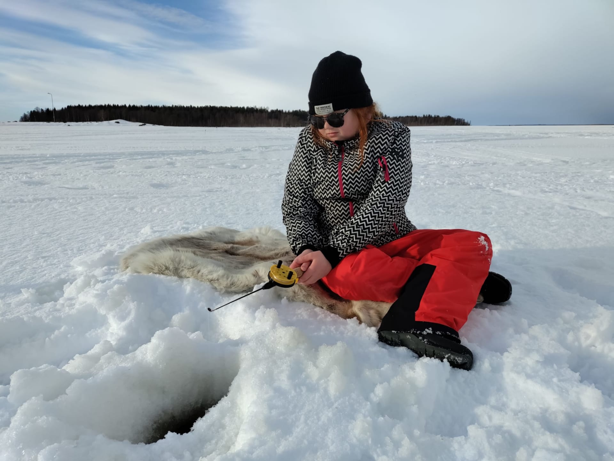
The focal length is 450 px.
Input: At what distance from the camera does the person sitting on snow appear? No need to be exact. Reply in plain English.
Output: I'd estimate 1.4 m.
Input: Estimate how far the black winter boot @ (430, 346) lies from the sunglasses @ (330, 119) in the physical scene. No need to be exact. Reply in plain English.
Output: Just about 0.7 m.
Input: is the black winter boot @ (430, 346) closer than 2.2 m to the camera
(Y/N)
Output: Y
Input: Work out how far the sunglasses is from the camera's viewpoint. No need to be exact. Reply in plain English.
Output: 1.4 m from the camera.
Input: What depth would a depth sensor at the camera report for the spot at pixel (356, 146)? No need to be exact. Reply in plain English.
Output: I'd say 1.4 m.
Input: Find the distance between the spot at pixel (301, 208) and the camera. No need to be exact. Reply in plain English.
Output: Roughly 1.5 m.
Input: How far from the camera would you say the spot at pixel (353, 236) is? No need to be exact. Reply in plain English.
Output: The camera is 1.4 m from the spot at pixel (353, 236).
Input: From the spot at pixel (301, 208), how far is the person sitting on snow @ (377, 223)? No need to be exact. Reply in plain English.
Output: I'd say 0.3 m.
